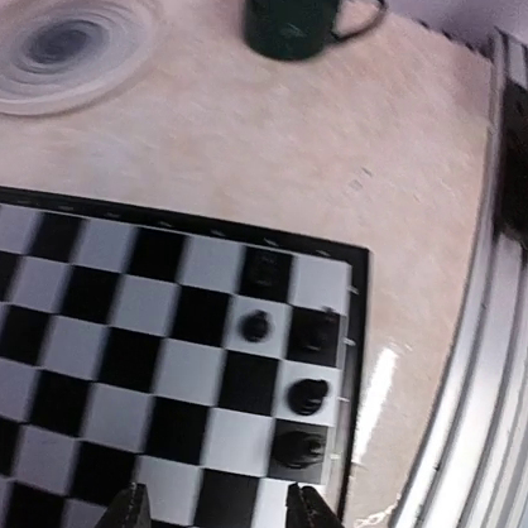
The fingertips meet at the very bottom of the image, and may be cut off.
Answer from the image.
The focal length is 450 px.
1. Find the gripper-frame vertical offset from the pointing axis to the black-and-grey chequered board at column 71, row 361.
It's 0.050 m down in the gripper's frame.
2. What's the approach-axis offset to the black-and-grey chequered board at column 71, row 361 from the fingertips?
Roughly 0.126 m.
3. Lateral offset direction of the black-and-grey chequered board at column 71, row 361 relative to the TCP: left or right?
Easy: left.
